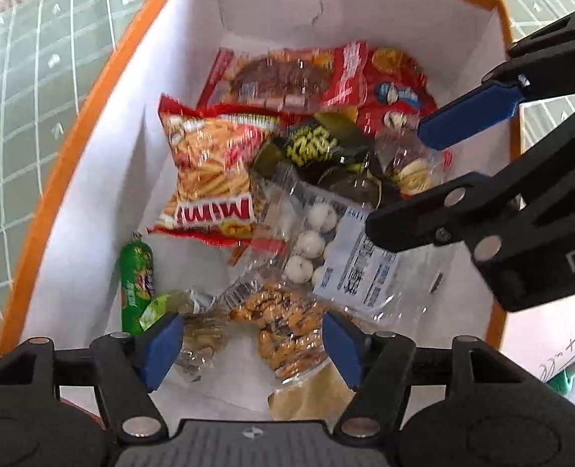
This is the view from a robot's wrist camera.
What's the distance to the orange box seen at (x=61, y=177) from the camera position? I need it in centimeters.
Approximately 15.1 cm
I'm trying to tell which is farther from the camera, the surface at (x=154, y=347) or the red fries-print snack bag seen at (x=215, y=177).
The red fries-print snack bag seen at (x=215, y=177)
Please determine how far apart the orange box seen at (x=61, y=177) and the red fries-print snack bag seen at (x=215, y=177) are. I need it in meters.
Approximately 0.081 m
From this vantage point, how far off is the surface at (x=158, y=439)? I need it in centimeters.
Approximately 5.7 cm
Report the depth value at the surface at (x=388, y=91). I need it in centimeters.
Approximately 24.9 cm
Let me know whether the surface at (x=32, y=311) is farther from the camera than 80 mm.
Yes
